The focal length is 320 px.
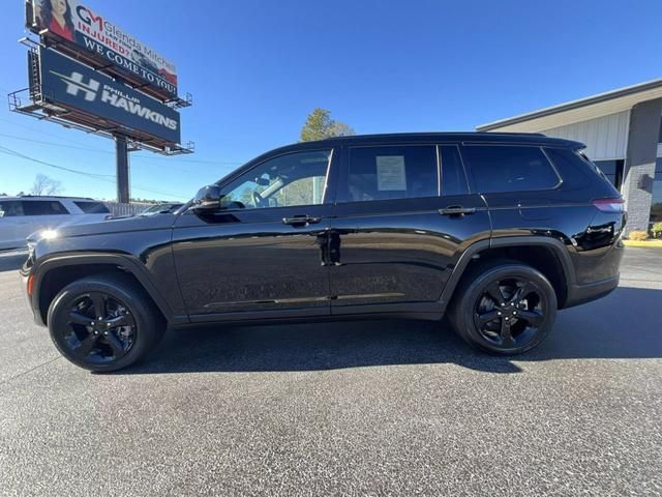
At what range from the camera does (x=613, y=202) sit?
286 cm

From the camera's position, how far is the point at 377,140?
2893 mm

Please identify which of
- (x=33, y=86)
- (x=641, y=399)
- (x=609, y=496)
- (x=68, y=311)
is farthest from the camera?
(x=33, y=86)

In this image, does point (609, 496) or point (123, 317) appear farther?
point (123, 317)

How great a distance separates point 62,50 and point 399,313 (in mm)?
23991

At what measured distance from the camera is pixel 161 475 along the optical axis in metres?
1.66

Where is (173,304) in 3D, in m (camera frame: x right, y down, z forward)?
(-1.34, 0.48, 2.69)

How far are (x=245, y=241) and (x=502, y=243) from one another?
7.20 ft

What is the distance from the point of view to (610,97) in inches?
419

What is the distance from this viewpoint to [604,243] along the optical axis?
2.86m

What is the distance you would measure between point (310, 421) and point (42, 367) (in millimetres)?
2636

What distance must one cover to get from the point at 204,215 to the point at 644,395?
11.7 feet

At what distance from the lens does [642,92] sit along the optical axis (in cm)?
1038

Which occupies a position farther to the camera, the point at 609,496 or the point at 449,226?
the point at 449,226

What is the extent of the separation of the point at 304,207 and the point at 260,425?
1640mm

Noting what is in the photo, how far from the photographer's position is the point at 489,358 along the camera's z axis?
112 inches

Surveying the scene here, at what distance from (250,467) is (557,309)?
9.16ft

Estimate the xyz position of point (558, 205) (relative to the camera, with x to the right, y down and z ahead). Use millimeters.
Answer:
(1993, -377, 2779)

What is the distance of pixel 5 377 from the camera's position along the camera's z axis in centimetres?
272

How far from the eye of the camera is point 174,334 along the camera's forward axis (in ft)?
11.8

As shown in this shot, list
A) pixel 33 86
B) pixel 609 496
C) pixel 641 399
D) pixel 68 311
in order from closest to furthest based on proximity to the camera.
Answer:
pixel 609 496, pixel 641 399, pixel 68 311, pixel 33 86

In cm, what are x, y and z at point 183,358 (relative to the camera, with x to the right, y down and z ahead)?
(-138, 103, 296)

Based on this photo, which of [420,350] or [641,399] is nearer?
[641,399]
